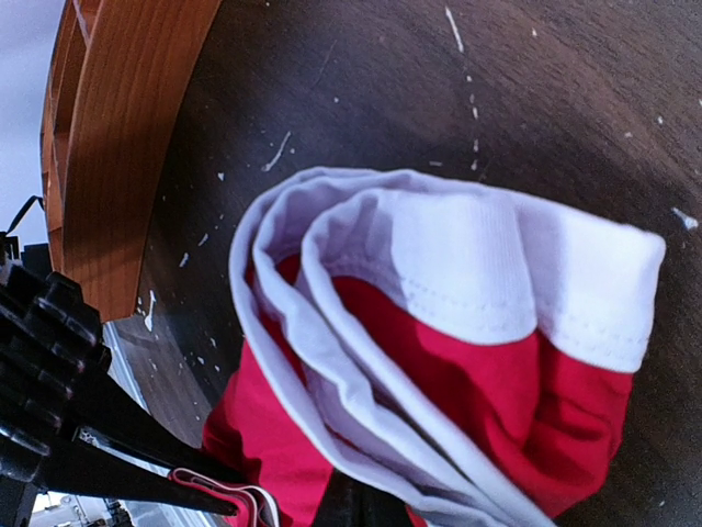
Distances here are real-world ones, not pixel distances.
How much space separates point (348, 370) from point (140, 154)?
14.7cm

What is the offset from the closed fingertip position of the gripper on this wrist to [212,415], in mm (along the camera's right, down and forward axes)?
(-59, 7, 41)

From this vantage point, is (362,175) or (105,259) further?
(105,259)

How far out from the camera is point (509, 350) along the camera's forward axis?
62mm

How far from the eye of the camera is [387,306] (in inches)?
3.07

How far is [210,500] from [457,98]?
0.15m

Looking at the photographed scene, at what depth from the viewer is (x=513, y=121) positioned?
0.217 ft

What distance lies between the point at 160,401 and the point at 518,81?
0.843ft

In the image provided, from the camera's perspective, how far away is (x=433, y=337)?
71 millimetres

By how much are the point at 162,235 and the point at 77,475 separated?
12.2 centimetres

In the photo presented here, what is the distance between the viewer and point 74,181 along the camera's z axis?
5.26 inches

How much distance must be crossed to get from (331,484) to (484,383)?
0.04 metres

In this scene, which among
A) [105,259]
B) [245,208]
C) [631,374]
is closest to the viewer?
[631,374]

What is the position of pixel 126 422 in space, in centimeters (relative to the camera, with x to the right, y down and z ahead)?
(-8.0, 5.6, 10.5)

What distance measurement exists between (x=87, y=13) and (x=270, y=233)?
0.18 metres

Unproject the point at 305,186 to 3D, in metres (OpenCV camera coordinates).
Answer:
(-0.011, -0.017, 0.083)

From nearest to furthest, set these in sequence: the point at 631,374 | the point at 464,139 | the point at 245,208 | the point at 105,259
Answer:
the point at 631,374, the point at 464,139, the point at 245,208, the point at 105,259

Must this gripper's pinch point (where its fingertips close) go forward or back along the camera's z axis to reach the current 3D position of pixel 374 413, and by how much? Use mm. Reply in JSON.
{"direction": "back", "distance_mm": 25}

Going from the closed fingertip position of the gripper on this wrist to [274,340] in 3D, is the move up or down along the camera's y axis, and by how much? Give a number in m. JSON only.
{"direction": "up", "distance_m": 0.038}

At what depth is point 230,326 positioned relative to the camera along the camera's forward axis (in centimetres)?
13.8

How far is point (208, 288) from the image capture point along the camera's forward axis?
5.74 inches

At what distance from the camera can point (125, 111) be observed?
5.15 inches

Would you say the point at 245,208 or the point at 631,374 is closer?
the point at 631,374

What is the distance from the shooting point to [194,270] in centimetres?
15.3

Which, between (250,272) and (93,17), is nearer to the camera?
(250,272)

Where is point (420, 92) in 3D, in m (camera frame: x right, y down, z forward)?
(0.015, -0.038, 0.078)

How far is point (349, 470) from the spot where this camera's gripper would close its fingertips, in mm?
27
